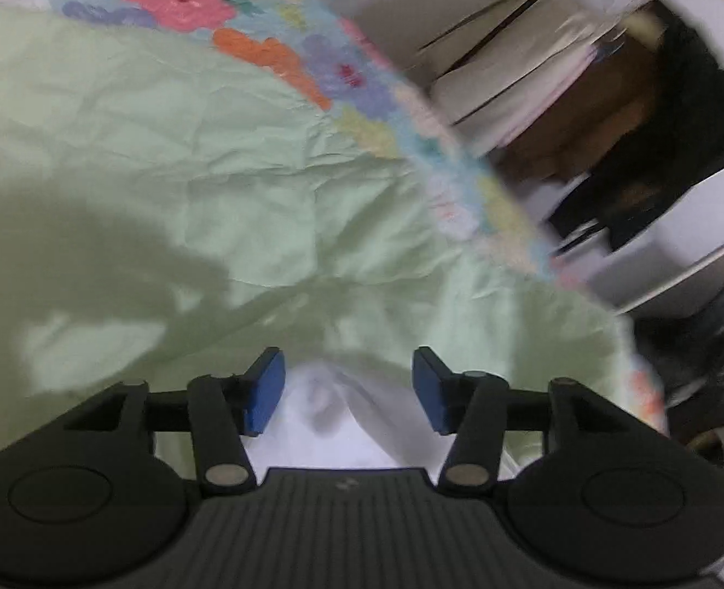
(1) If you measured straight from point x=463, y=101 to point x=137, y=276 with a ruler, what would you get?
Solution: I get 79.5 centimetres.
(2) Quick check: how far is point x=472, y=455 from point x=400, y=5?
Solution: It's about 132.0 centimetres.
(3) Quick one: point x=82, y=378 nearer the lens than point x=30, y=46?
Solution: Yes
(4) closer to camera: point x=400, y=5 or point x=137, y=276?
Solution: That would be point x=137, y=276.
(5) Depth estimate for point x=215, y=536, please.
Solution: Looks like 5.0 centimetres.
